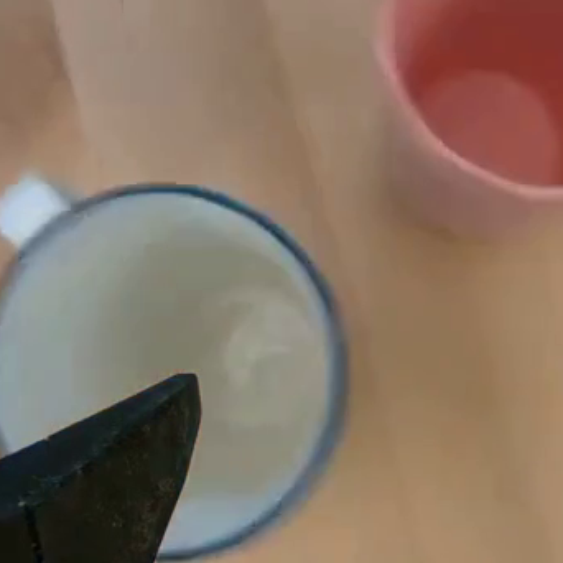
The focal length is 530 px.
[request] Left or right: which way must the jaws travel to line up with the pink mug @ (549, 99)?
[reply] Right.
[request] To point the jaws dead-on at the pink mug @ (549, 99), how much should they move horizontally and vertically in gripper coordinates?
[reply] Right by 3.0in, then up by 2.3in.
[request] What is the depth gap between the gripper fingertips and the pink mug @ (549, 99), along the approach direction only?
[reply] 5.4in.
